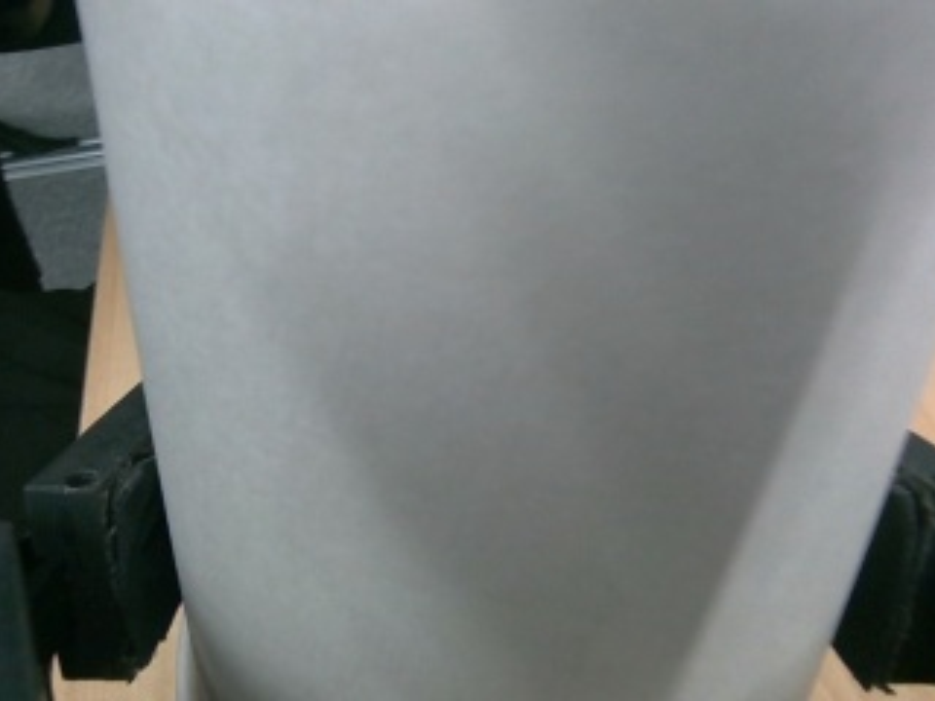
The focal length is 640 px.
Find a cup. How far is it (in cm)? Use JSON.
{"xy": [562, 337], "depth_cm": 4.3}
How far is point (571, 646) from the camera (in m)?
0.06
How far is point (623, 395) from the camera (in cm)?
4.5
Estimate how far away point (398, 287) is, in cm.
4.4
